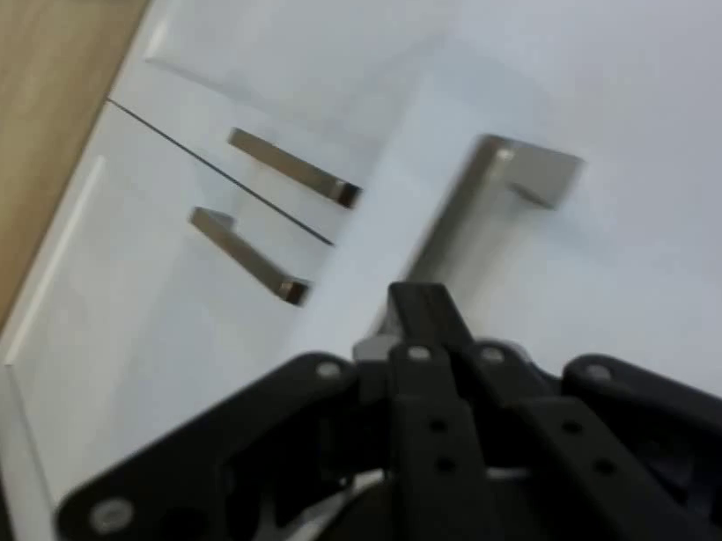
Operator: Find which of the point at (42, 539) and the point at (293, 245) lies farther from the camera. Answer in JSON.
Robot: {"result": "point at (293, 245)"}
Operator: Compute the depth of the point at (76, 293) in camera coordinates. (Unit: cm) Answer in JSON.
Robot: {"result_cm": 63.3}
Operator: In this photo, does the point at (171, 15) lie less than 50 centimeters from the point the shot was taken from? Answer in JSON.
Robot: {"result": false}
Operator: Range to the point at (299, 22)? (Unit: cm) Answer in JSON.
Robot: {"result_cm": 47.3}
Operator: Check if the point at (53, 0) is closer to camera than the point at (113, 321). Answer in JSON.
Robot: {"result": false}
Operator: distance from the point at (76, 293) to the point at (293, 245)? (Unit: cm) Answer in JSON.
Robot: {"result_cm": 34.3}
